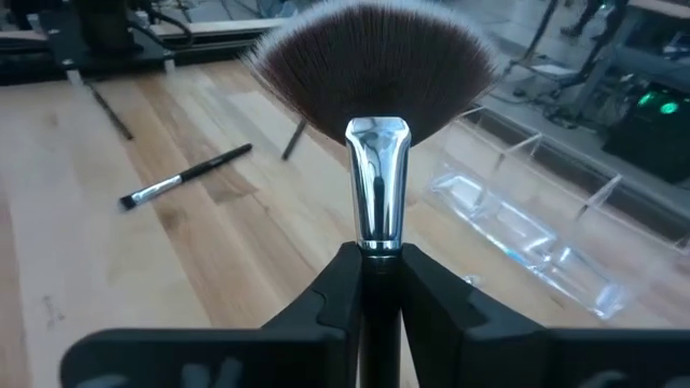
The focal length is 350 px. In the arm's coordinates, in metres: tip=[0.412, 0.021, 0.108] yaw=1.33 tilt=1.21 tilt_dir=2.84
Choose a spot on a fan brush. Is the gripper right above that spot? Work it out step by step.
Fan brush: pixel (376, 80)
Spot straight below the gripper: (379, 255)
Error right in the picture ≈ -0.009 m
Error up in the picture ≈ 0.020 m
Picture right, in the arm's axes = (cos(yaw), sin(yaw)) = (cos(1.33), sin(1.33)) = (0.238, 0.971)
Picture up, in the arm's axes = (-sin(yaw), cos(yaw)) = (-0.971, 0.238)
Move = error right × picture right + error up × picture up = -0.009 × (0.238, 0.971) + 0.020 × (-0.971, 0.238) = (-0.022, -0.004) m
Target = tip + move = (0.412, 0.021) + (-0.022, -0.004) = (0.390, 0.017) m
Length of the move = √((-0.022)² + (-0.004)²) = 0.022 m
Lined up (within 0.02 m)? 0.022 ≥ 0.02, so no
